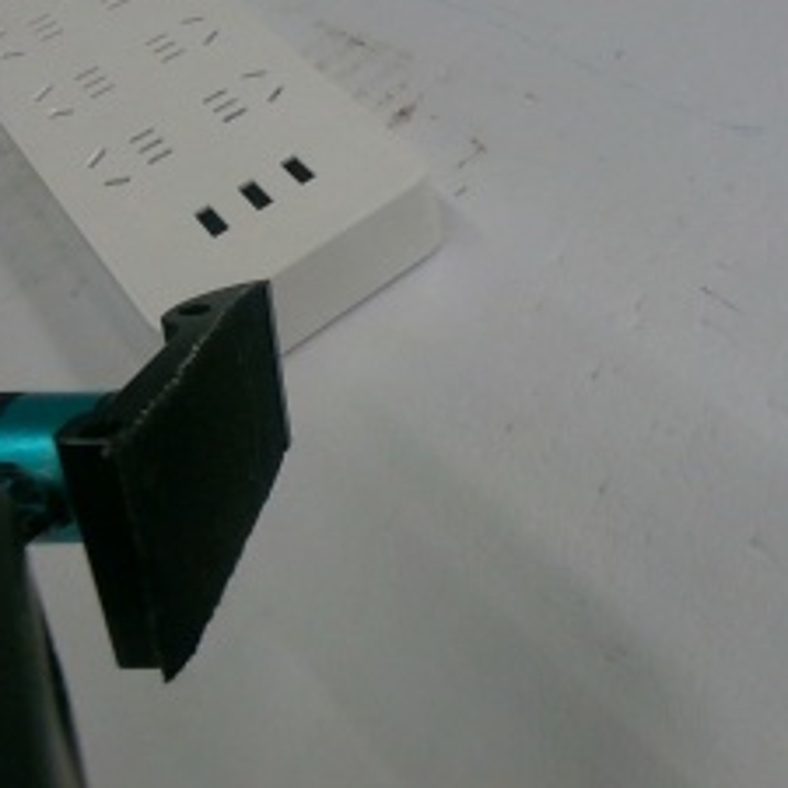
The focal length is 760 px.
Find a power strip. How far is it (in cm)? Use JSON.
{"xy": [225, 176], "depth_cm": 21.5}
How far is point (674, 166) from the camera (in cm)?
24.8
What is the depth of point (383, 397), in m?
0.207
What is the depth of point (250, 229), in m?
0.203
